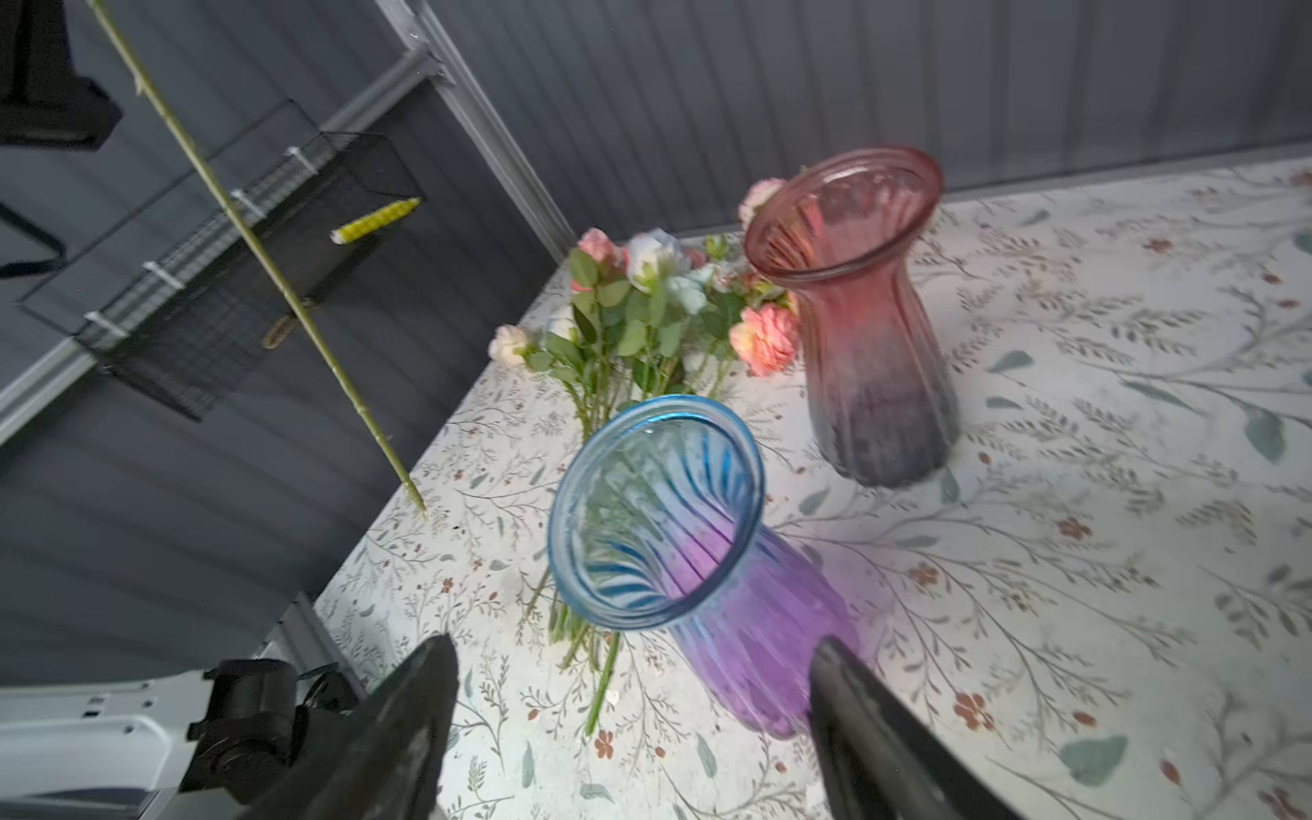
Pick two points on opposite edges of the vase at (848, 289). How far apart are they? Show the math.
Real span: about 21.9 cm
Edges: (839, 155), (861, 483)
Span in pixels = sqrt((861 - 839)^2 + (483 - 155)^2) = 329 px
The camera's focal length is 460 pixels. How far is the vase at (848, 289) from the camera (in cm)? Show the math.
Distance from the camera = focal length * real span / span in pixels = 460 * 21.9 / 329 = 30.6 cm
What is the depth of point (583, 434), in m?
0.587
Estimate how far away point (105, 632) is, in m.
0.554
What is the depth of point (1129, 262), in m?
0.369
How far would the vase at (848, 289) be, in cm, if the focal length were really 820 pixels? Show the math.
Distance from the camera = focal length * real span / span in pixels = 820 * 21.9 / 329 = 54.6 cm
